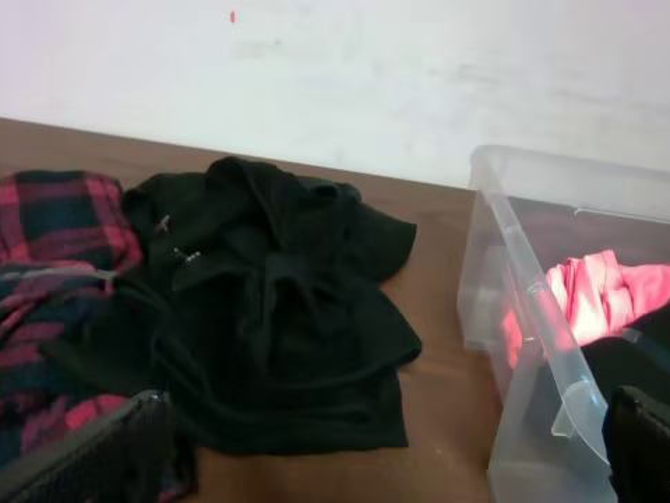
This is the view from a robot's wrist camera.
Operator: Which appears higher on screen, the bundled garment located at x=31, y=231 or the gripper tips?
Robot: the bundled garment located at x=31, y=231
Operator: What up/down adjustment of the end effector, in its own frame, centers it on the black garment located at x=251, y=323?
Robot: 8.9 cm down
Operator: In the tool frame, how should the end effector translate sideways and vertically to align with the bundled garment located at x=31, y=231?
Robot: 25.6 cm to the left / 5.9 cm down
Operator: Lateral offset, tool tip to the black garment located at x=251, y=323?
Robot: 7.7 cm to the left
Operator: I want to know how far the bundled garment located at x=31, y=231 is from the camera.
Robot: approx. 33.0 cm
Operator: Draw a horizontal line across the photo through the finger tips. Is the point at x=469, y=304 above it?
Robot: yes
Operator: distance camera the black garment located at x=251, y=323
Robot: approx. 27.8 cm
